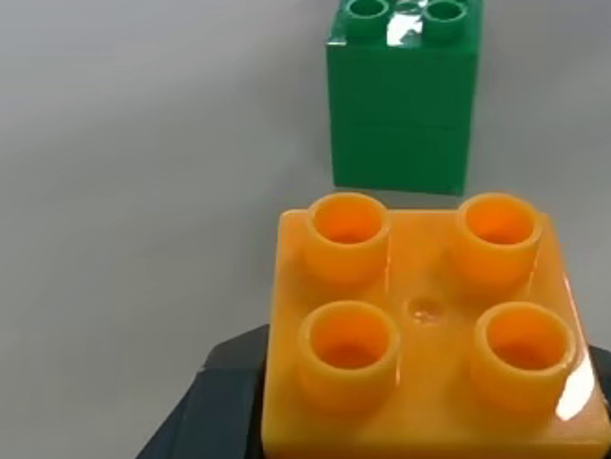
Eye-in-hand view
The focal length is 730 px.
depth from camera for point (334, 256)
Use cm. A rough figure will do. 8 cm
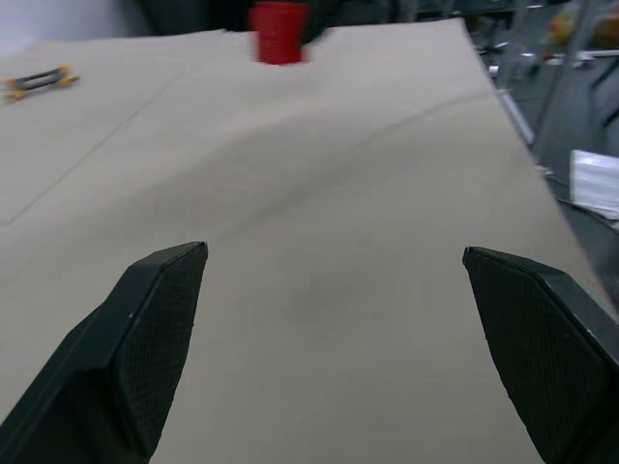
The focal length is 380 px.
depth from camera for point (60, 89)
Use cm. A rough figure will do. 56 cm
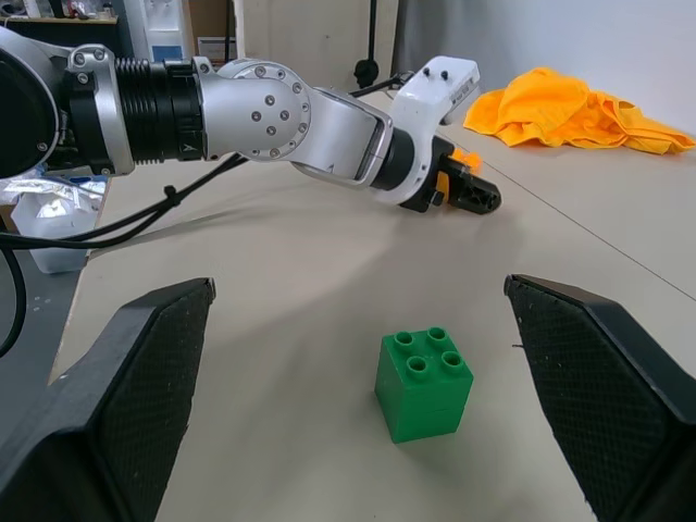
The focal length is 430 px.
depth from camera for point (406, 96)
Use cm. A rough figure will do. 33 cm
